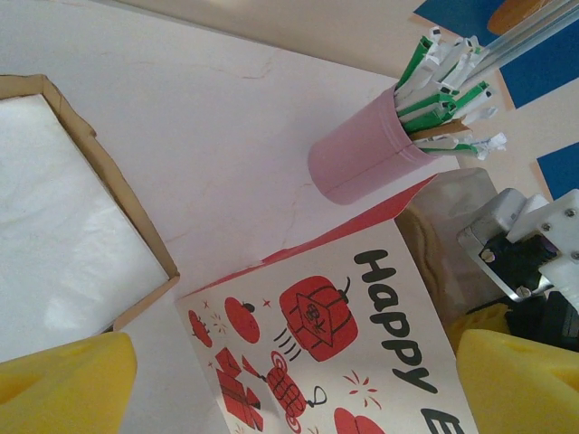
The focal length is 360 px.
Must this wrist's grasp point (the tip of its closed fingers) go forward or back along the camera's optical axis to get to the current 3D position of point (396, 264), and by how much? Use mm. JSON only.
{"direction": "forward", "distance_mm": 59}

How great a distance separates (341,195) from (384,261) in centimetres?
34.5

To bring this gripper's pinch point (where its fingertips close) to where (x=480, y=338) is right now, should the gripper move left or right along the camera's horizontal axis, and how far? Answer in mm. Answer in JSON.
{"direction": "right", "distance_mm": 44}

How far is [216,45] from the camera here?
47.9 centimetres

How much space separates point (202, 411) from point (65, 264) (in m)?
0.179

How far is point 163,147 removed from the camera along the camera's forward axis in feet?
1.275

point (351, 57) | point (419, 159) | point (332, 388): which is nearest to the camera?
point (332, 388)

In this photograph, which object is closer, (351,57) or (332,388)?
(332,388)

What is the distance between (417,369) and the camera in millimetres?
159

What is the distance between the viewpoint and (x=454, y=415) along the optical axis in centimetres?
15.2

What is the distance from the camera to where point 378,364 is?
0.173 meters

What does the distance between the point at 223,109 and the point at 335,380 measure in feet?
1.173

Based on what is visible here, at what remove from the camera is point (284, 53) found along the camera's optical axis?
0.554 metres

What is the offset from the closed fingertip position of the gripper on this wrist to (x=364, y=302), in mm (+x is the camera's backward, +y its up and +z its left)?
(-77, -6, -34)

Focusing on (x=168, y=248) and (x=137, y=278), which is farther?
(x=168, y=248)

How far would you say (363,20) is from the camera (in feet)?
1.854

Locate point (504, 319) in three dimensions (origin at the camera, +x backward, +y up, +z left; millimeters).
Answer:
(-195, -57, -118)

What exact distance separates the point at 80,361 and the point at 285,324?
0.152 metres

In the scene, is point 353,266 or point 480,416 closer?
point 480,416

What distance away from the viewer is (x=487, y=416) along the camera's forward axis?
0.082 meters

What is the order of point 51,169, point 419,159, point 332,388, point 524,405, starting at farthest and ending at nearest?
point 419,159
point 51,169
point 332,388
point 524,405

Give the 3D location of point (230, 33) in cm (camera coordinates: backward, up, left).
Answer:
(-51.9, 26.8, 8.8)

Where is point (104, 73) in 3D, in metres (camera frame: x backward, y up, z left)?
(-0.376, 0.152, 0.198)

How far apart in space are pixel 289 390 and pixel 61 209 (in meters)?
0.235

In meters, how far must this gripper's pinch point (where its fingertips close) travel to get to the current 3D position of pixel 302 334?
0.119

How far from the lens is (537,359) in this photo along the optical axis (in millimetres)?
72

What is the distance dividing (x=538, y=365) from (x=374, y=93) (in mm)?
660
